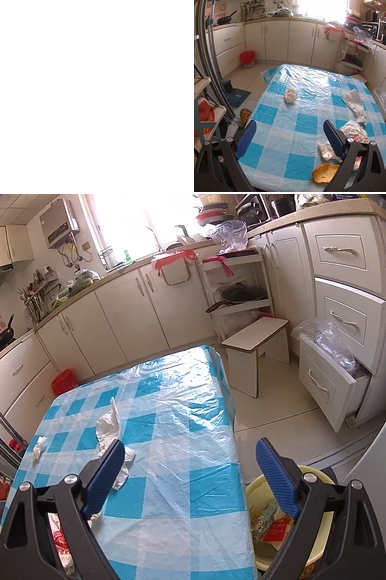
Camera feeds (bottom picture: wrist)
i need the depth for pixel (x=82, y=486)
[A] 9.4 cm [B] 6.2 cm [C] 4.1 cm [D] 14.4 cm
B

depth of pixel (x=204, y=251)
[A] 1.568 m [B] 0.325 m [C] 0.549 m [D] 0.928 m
D

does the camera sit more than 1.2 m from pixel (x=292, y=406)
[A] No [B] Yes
A

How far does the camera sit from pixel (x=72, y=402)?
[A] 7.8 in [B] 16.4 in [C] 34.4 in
B

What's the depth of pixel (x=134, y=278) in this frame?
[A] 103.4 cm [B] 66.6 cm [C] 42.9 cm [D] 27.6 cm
A

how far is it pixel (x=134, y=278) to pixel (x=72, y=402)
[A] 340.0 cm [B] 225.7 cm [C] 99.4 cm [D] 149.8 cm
C

